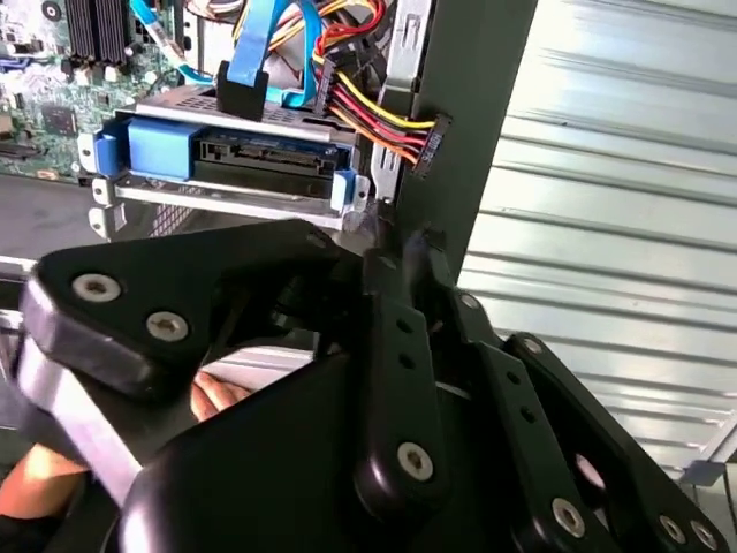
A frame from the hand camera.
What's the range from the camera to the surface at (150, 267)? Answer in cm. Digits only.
7.9

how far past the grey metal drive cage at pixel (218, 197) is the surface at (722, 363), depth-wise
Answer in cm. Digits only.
23.4

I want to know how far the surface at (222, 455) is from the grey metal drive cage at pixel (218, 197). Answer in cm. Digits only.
17.6

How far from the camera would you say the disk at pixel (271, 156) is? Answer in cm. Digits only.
20.7

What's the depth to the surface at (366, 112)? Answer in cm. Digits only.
17.6

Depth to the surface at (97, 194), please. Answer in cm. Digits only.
21.1

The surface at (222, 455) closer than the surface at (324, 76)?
yes

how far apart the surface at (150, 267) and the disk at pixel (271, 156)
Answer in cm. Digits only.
13.9

